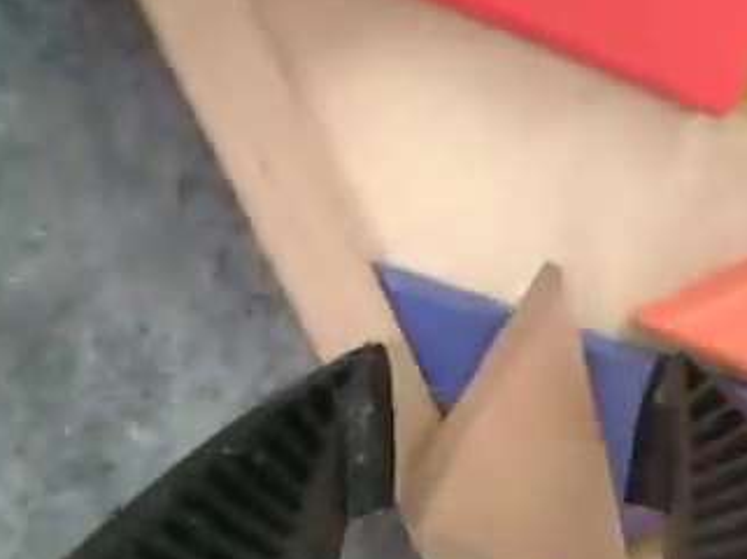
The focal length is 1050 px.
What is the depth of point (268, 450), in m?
0.10
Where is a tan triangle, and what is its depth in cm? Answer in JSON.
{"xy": [515, 490], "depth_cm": 11.5}
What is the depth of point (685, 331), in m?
0.14
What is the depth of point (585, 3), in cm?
12.3
